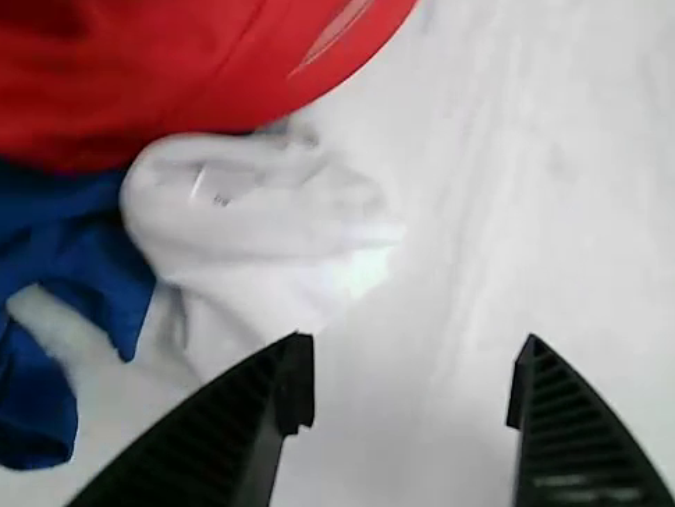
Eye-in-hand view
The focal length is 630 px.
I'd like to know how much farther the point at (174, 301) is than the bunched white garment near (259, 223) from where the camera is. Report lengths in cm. By about 5.0 cm.
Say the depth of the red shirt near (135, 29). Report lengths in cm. The red shirt near (135, 29) sits about 15.3 cm away.
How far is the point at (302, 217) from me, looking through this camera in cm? 19.2 cm or so.
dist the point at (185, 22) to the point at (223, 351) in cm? Looks like 10.7 cm.
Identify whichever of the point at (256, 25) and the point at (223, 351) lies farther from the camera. That would be the point at (223, 351).
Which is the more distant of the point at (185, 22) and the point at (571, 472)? Looks like the point at (185, 22).
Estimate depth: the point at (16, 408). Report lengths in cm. The camera is 22.5 cm from the point at (16, 408).
